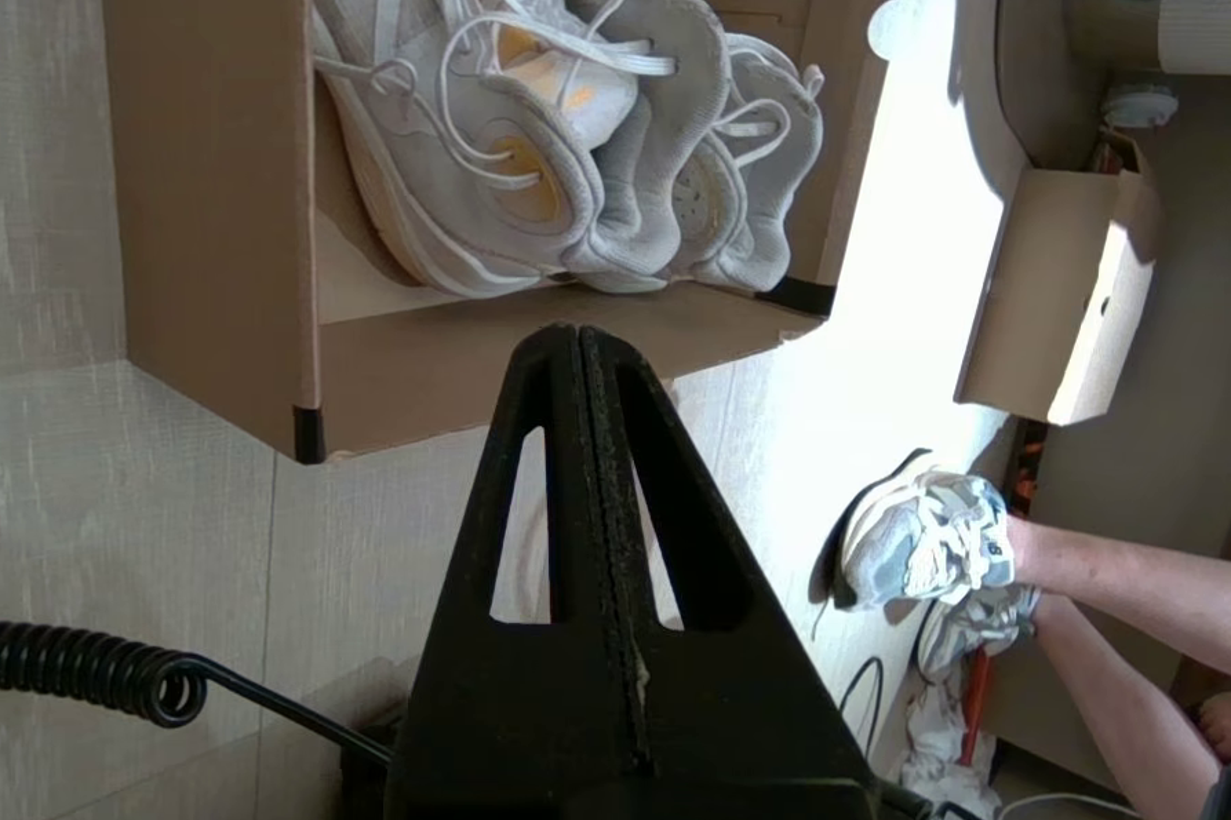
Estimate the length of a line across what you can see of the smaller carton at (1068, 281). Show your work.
Physical size ≈ 26.3 cm
Edges: (1030, 419), (1098, 174)
Size in the image = √((1098 − 1030)² + (419 − 174)²) = 254 px
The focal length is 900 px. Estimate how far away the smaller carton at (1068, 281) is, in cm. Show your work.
Distance = focal length × physical size / size in the image = 900 × 26.3 / 254 = 93.2 cm
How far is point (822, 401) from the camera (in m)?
0.728
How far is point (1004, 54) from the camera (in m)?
0.815
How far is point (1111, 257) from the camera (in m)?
0.918
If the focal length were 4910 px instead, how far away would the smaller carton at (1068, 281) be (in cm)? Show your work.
Distance = focal length × physical size / size in the image = 4910 × 26.3 / 254 = 508.4 cm
